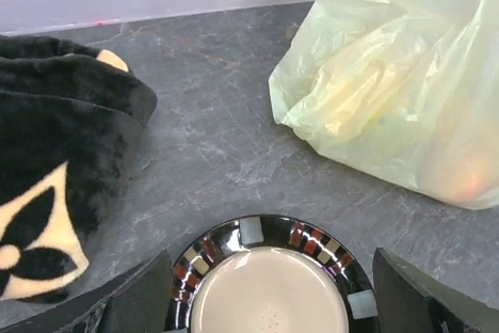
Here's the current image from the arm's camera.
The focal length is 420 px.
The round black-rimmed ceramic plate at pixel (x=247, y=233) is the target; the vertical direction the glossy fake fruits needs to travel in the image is down.
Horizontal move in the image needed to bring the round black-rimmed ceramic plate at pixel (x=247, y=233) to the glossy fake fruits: right.
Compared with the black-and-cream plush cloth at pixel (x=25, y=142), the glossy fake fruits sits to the right in the photo.
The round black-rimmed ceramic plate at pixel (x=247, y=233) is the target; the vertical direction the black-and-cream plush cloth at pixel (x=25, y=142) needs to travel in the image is down.
